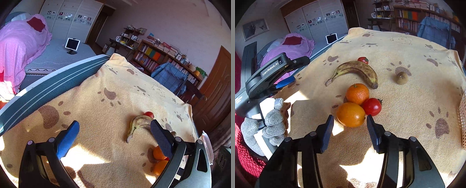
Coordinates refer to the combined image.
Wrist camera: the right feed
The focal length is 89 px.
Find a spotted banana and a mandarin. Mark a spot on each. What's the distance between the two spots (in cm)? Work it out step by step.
Spotted banana: pixel (357, 71), depth ≈ 19.5 cm
Mandarin: pixel (357, 93), depth ≈ 14.3 cm
Difference in the image plane ≈ 5.2 cm
Depth difference = 19.5 − 14.3 = 5.2 cm
Straight-line distance = √(difference in the image plane² + depth difference²) = √(5.2² + 5.2²) = 7.4 cm
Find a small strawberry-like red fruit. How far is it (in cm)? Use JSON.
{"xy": [363, 60], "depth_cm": 21.2}
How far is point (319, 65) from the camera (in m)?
0.29
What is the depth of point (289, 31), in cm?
236.8
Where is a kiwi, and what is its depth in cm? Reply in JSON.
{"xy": [402, 78], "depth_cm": 15.2}
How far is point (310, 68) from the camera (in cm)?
28.5
